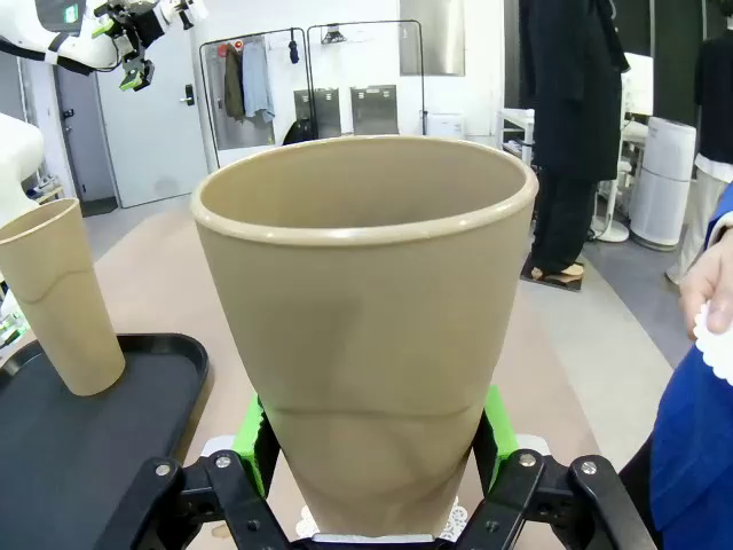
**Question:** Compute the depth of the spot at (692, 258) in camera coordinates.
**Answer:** 184.0 cm

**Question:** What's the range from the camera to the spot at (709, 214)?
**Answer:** 166.1 cm

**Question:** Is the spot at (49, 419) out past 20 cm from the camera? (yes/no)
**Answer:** yes

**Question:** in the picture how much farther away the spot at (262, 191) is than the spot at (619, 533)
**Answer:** 4.8 cm

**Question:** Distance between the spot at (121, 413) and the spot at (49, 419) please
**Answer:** 8.0 cm

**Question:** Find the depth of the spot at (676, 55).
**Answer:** 297.5 cm

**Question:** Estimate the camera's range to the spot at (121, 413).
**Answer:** 28.5 cm

